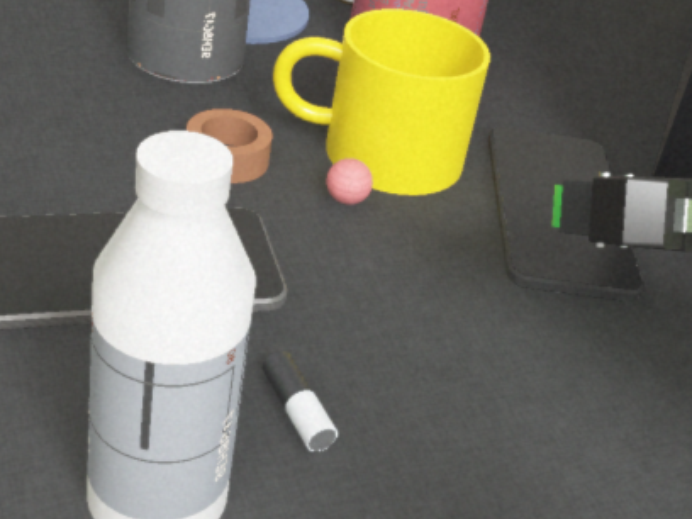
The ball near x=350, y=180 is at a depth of 628 millimetres.
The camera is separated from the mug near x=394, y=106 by 629 millimetres.
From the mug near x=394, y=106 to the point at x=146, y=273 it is 285 millimetres.
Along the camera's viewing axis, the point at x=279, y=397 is 510 millimetres out.
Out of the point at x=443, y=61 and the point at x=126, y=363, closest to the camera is the point at x=126, y=363.
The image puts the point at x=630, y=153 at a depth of 742 millimetres.
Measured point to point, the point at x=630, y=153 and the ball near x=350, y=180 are 218 millimetres apart.
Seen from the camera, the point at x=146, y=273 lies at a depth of 374 millimetres.
